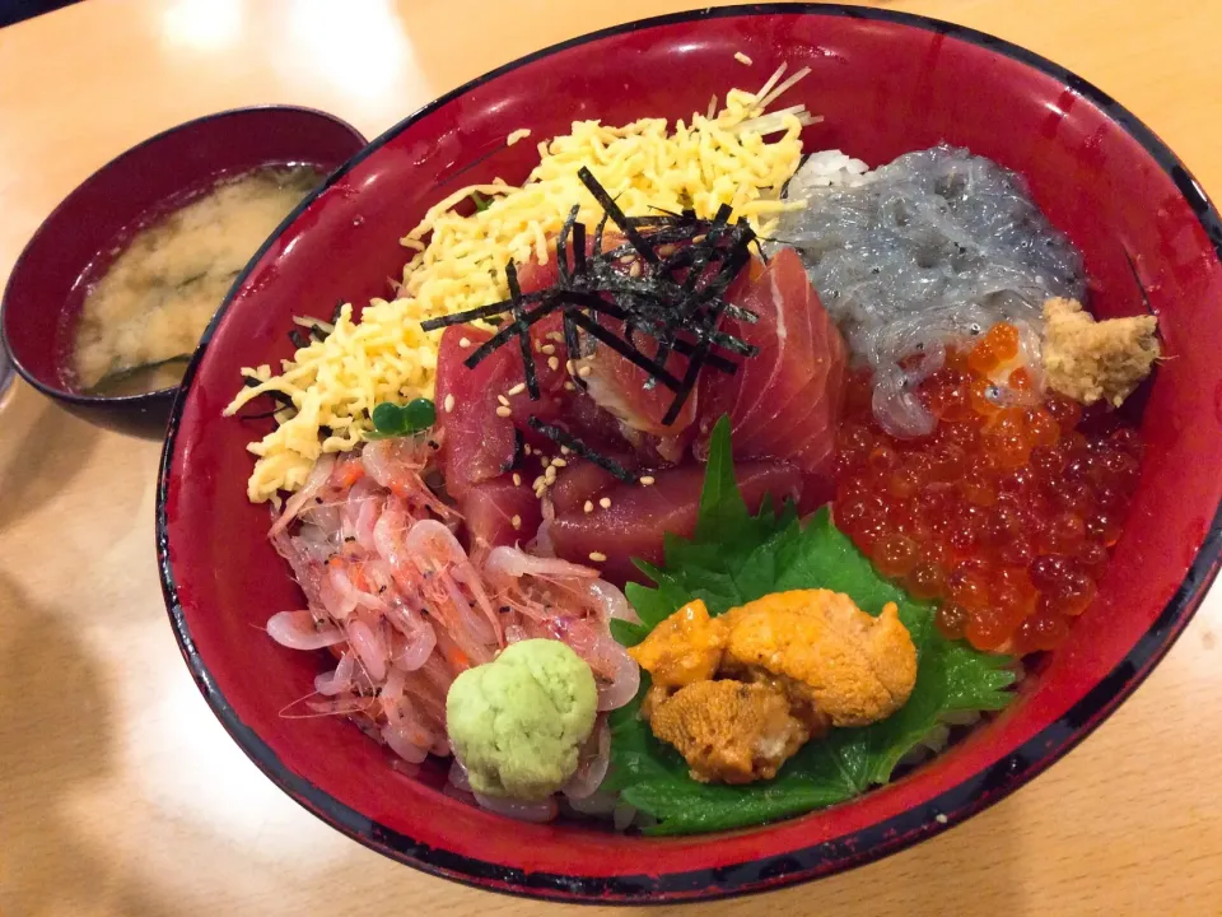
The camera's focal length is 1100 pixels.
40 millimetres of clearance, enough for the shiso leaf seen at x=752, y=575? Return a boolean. False
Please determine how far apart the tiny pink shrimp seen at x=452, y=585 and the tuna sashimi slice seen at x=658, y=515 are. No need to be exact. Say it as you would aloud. Forty millimetres.
